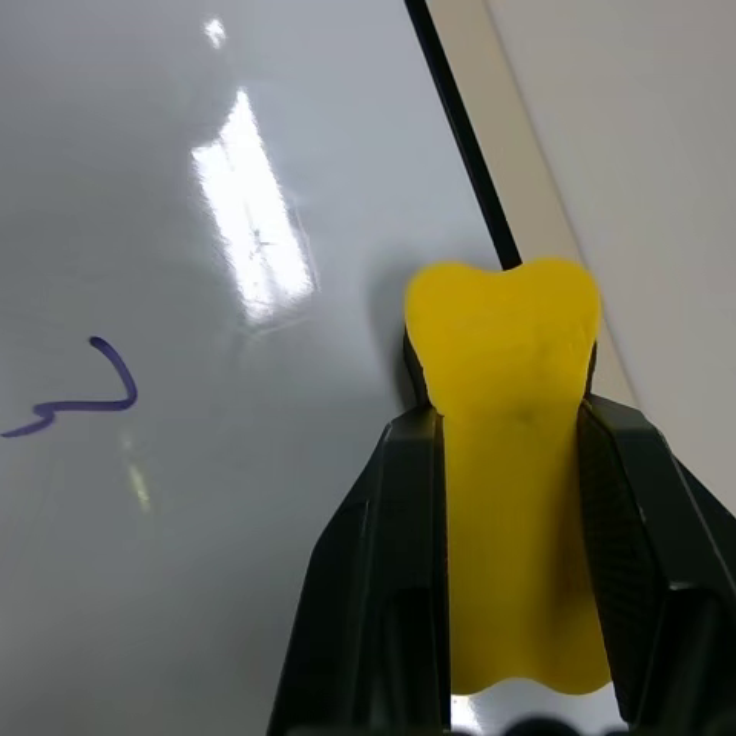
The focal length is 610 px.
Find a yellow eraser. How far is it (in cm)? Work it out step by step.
Location: (506, 385)
Endpoints: (502, 271), (512, 677)
Size in the image = √((512 − 502)² + (677 − 271)²) = 406 px
Physical size ≈ 6.3 cm
Distance = focal length × physical size ÷ size in the image = 610 × 6.3 ÷ 406 = 9.5 cm
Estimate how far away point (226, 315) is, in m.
0.10
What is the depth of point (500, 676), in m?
0.09
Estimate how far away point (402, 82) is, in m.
0.11
